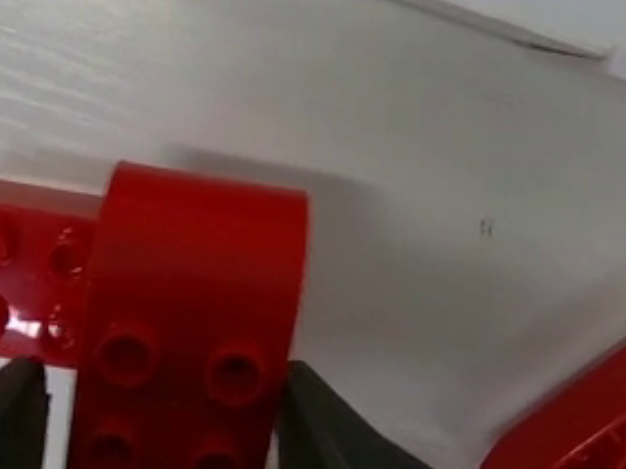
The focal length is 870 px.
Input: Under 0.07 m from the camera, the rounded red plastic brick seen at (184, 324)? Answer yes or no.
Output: No.
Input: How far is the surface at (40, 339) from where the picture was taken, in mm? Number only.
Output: 162
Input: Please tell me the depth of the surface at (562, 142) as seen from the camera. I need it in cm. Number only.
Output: 18.1
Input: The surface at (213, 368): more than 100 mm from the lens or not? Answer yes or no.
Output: Yes.
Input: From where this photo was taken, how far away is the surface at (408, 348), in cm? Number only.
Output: 19.0
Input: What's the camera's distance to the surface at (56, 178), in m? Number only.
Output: 0.175
